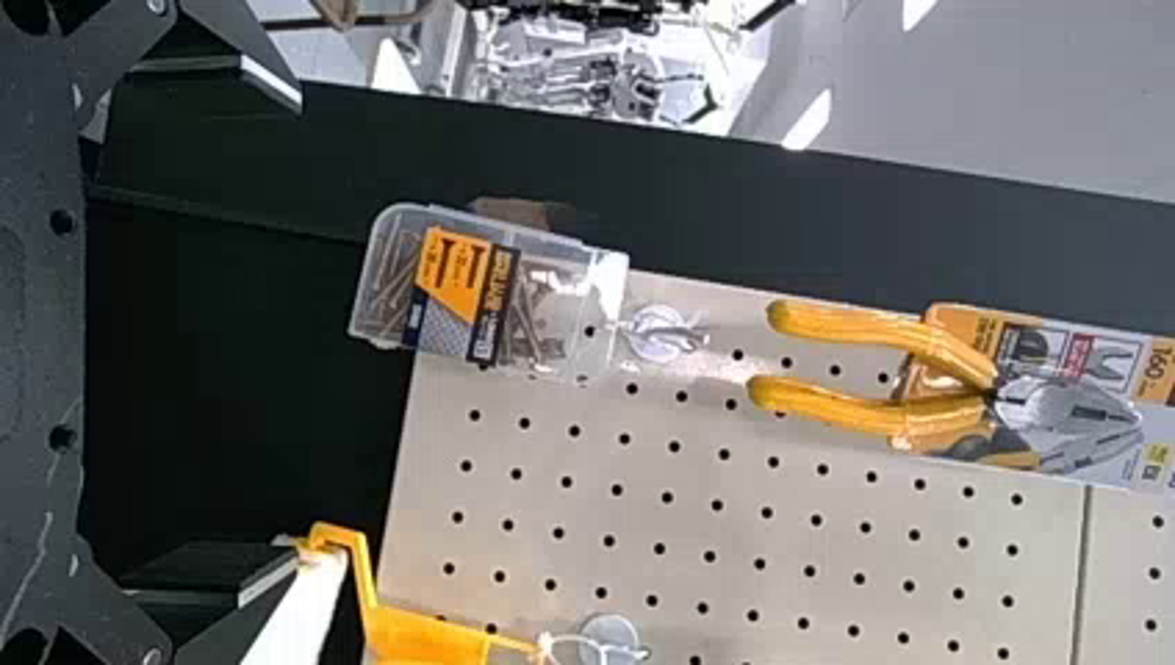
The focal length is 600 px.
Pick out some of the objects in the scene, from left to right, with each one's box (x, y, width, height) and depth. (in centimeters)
- metal pegboard: [380, 274, 704, 391], 34.4 cm
- clear suction cup hook: [621, 305, 88, 58], 35.3 cm
- yellow-handled pliers: [748, 299, 394, 169], 26.0 cm
- metal pegboard: [1075, 488, 100, 177], 34.5 cm

